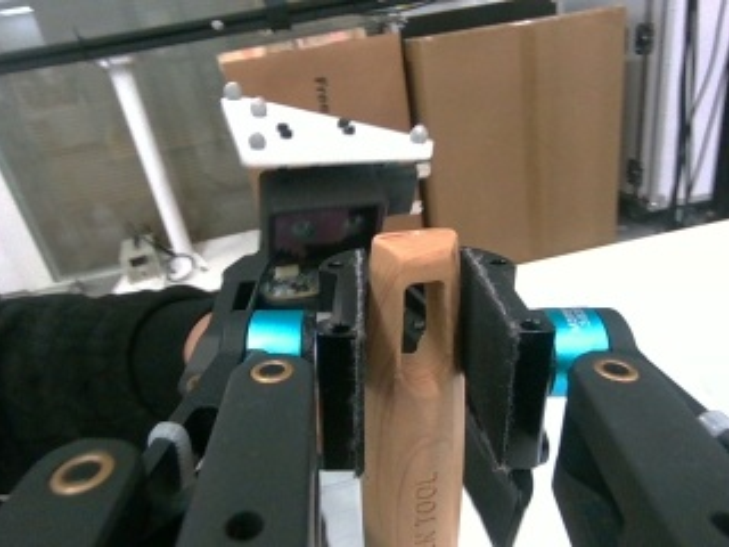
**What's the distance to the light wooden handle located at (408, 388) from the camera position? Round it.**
The camera is 4 inches from the light wooden handle located at (408, 388).

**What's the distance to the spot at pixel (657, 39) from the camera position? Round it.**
The camera is 71 inches from the spot at pixel (657, 39).

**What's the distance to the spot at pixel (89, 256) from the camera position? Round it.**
The camera is 89 inches from the spot at pixel (89, 256).

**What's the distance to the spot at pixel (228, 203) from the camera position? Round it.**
The camera is 88 inches from the spot at pixel (228, 203).

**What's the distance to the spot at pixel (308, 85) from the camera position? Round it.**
The camera is 61 inches from the spot at pixel (308, 85).

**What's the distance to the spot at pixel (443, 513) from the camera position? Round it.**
The camera is 4 inches from the spot at pixel (443, 513).

